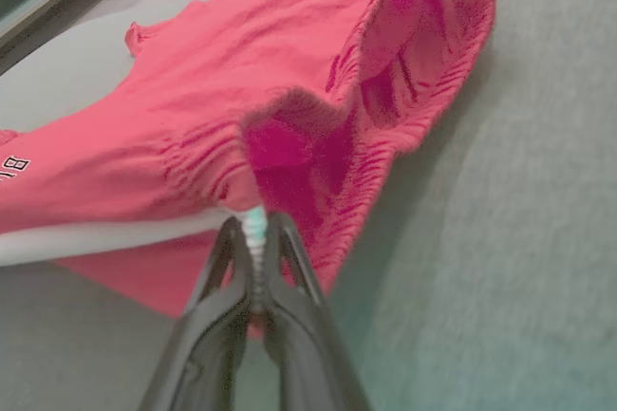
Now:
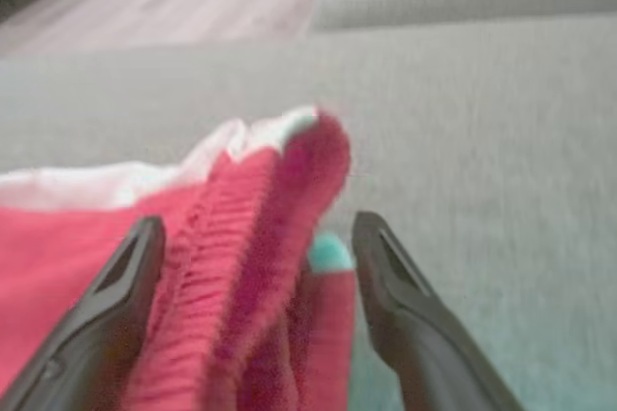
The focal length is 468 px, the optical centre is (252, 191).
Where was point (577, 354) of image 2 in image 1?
[517, 100]
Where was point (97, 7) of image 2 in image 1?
out of view
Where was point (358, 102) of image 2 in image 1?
out of view
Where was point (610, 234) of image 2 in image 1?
[562, 36]
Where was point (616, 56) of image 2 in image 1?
out of view
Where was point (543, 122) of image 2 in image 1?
out of view
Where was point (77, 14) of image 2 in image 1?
out of view
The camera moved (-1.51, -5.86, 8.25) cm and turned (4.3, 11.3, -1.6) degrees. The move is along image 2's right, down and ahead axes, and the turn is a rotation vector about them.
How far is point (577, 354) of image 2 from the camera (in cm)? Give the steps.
Same point in image 1: (517, 100)
Lens distortion: too large to triangulate
Depth: about 11.3 cm
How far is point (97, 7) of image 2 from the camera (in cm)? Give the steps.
Same point in image 1: out of view, so can't triangulate
Depth: about 190.5 cm
